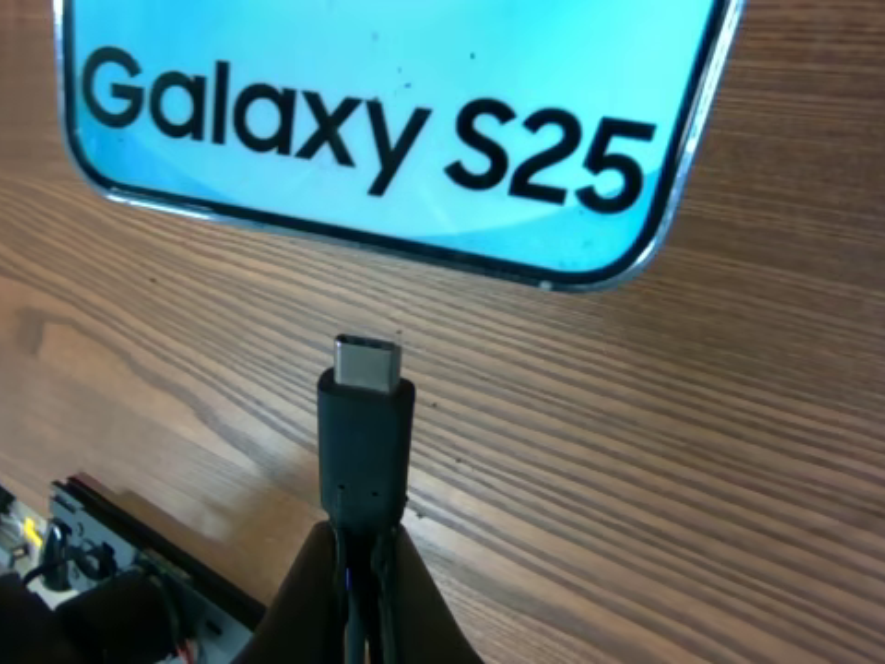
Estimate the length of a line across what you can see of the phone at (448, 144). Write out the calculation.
Actual size ≈ 6.9 cm
Endpoints: (67, 144), (696, 144)
Size in the image = 696 - 67 = 629 px
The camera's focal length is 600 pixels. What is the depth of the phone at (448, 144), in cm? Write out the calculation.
Distance = focal length · actual size / size in the image = 600 · 6.9 / 629 = 6.6 cm
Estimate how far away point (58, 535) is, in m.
0.471
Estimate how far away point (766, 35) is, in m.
0.228
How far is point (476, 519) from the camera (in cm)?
30.4
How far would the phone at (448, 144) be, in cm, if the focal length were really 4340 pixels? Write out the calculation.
Distance = focal length · actual size / size in the image = 4340 · 6.9 / 629 = 47.6 cm
